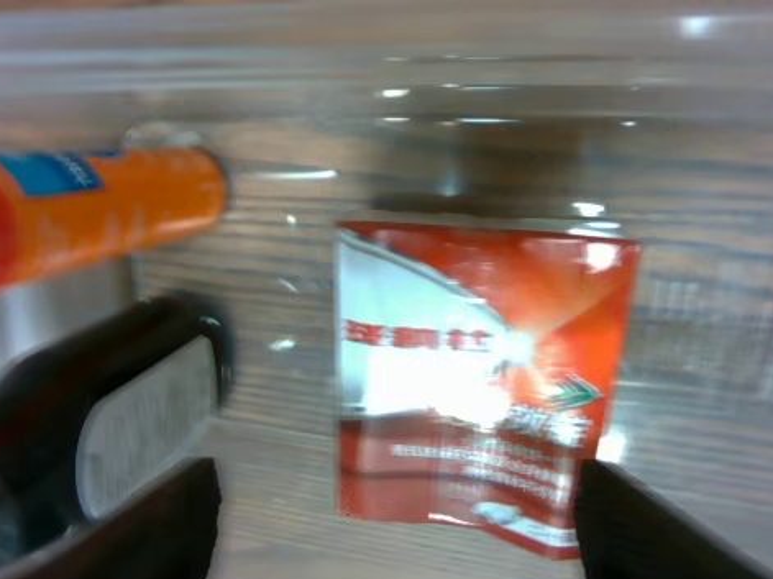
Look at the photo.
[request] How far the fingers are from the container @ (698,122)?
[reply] Around 12.1 centimeters to the container @ (698,122).
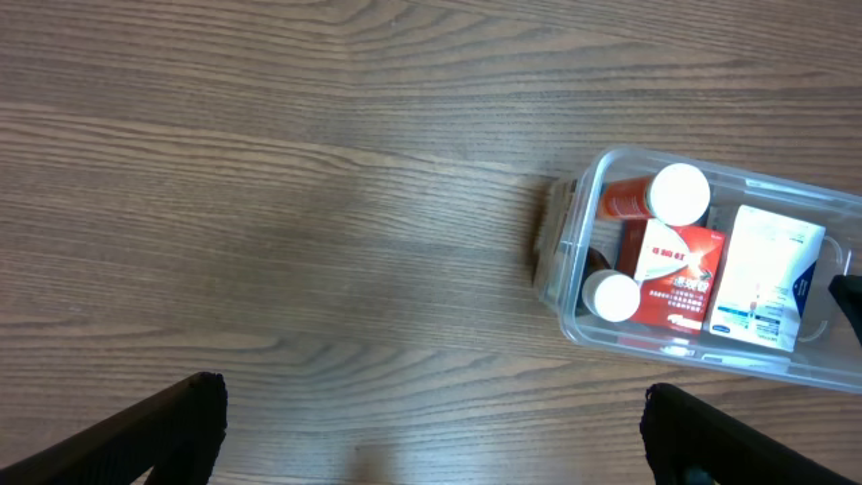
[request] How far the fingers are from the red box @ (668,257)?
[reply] Around 31.8 centimeters to the red box.
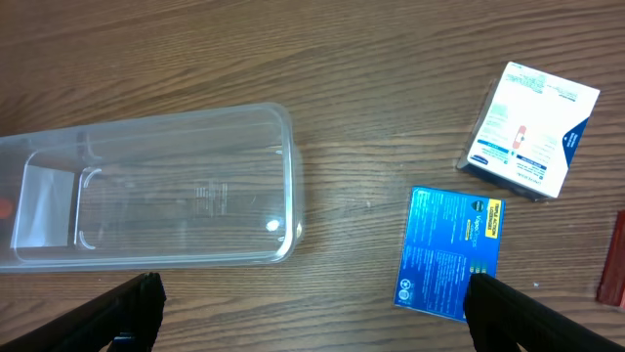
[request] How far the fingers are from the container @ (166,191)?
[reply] Around 33.8 centimeters to the container @ (166,191).
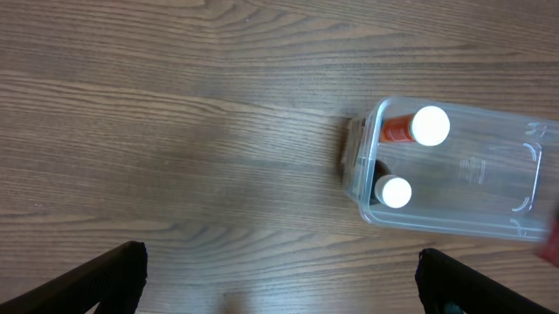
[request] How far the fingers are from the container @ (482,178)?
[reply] Around 43.0 centimeters to the container @ (482,178).
